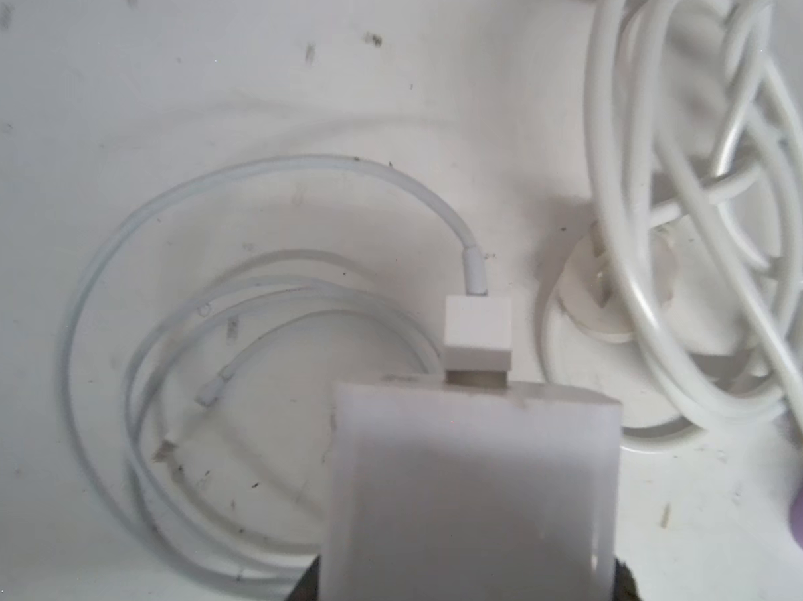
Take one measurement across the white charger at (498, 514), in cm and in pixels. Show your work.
Physical span ≈ 4.6 cm
Opposite edges: (328, 504), (615, 522)
Span in pixels = √((615 − 328)² + (522 − 504)²) = 288 px
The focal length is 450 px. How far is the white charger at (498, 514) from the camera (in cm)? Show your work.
Depth = focal length × physical span / span in pixels = 450 × 4.6 / 288 = 7.2 cm
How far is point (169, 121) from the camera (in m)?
0.153
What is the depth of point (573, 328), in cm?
16.2
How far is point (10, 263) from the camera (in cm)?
13.9
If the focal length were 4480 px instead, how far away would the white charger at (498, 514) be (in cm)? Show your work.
Depth = focal length × physical span / span in pixels = 4480 × 4.6 / 288 = 71.6 cm
